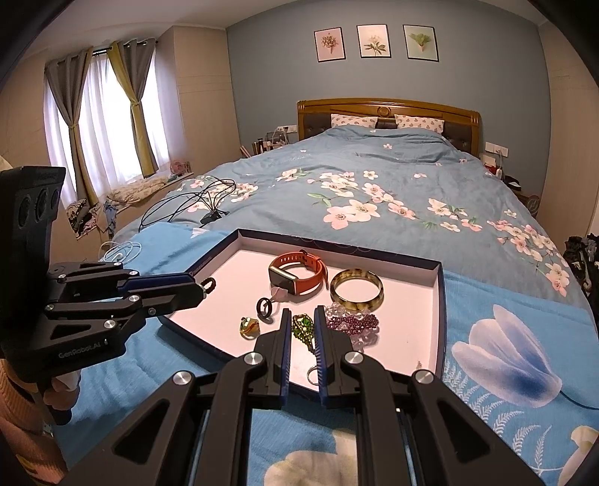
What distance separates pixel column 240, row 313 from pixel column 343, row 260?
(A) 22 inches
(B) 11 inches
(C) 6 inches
C

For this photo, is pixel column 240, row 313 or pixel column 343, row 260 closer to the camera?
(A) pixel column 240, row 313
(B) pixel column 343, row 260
A

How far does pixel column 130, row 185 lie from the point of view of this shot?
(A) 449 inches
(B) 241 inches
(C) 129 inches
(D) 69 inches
D

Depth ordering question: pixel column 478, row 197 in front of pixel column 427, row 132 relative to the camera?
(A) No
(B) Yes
B

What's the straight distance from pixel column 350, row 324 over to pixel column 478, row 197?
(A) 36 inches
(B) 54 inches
A

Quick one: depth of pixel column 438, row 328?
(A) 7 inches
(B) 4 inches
A

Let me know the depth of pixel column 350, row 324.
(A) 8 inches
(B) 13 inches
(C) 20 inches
A

